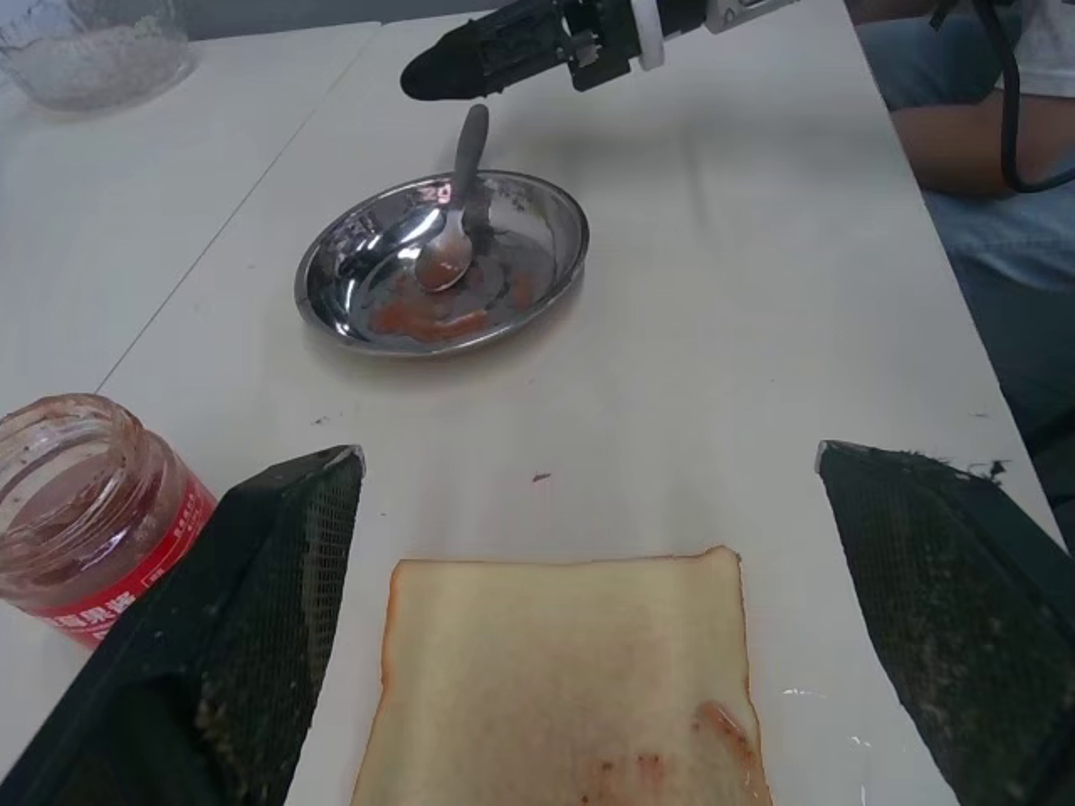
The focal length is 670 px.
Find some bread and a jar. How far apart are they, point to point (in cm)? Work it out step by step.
Bread: pixel (588, 684), depth ≈ 18.2 cm
Jar: pixel (103, 507), depth ≈ 17.6 cm
Offset across the image ≈ 13.9 cm
Depth offset = 18.2 − 17.6 = 0.6 cm
Total distance = √(offset across the image² + depth offset²) = √(13.9² + 0.6²) = 13.9 cm
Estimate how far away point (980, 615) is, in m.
0.066
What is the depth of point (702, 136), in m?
0.384
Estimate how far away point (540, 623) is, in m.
0.197
